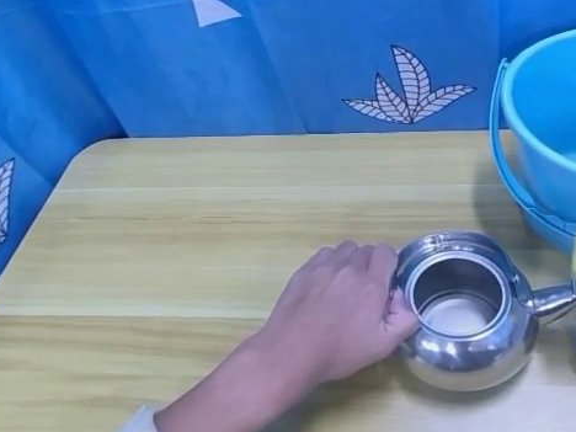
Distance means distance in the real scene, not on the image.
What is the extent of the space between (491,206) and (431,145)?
12.4 cm

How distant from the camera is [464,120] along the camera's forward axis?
66.1 centimetres

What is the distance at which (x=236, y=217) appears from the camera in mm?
676

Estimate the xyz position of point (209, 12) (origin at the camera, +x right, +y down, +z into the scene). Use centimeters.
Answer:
(-8.1, -22.9, 58.6)

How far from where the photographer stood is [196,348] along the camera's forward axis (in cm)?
59.1

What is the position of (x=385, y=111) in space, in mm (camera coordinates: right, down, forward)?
(114, -135, 669)

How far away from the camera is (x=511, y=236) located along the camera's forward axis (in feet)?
1.901

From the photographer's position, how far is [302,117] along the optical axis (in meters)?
0.708

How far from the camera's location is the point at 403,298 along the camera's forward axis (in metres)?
0.459

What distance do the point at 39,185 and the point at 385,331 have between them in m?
0.506

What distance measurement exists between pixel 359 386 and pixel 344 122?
1.094 ft

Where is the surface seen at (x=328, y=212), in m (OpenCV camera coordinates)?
(0.045, -0.003, 0.650)

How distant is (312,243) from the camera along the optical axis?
63.0 cm

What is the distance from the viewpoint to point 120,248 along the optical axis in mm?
679

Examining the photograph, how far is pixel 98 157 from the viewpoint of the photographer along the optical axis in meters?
0.790
